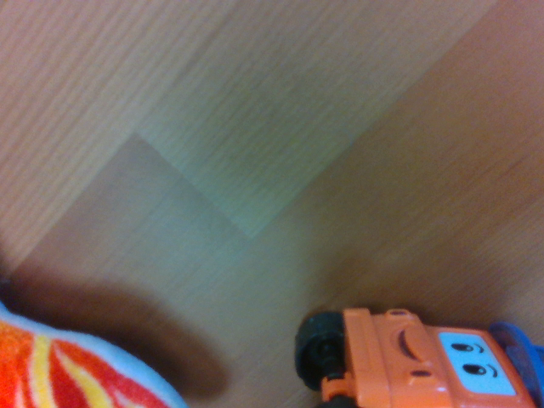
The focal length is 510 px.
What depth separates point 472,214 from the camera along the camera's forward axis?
0.345 feet

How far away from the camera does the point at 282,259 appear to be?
111 mm

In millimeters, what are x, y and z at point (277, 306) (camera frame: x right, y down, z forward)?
(1, 24, 116)

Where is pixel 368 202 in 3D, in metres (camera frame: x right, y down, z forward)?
(0.019, 0.001, 0.105)

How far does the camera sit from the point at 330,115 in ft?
0.32

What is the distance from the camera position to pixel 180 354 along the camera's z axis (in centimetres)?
12.3

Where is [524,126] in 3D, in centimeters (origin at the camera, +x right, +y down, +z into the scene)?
(4.7, -1.4, 9.8)

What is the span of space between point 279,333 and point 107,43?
72 mm

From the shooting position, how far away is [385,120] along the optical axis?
0.10 m

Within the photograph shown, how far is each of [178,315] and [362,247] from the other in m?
0.04

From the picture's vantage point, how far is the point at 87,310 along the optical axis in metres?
0.12

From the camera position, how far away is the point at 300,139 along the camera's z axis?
3.97 inches

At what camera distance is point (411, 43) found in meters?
0.09

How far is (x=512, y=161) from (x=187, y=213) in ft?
0.21

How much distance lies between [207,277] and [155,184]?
0.079 feet

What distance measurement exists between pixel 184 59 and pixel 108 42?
14 millimetres

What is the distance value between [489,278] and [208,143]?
0.07 m

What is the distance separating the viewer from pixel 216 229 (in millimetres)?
109
